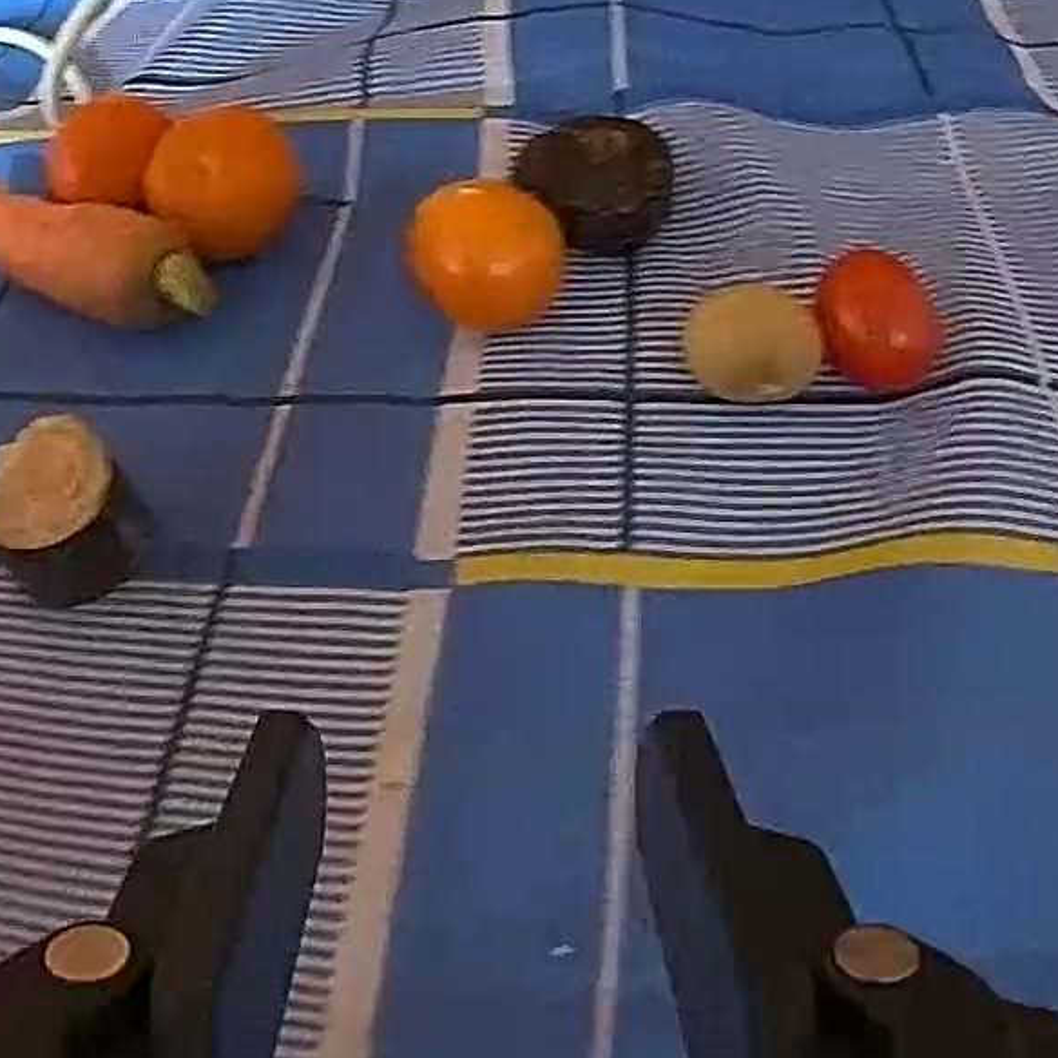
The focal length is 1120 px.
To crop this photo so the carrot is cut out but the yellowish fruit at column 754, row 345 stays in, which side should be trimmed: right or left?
left
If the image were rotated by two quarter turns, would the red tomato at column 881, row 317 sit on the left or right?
left
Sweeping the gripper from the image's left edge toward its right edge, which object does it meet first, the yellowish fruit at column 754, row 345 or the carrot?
the carrot
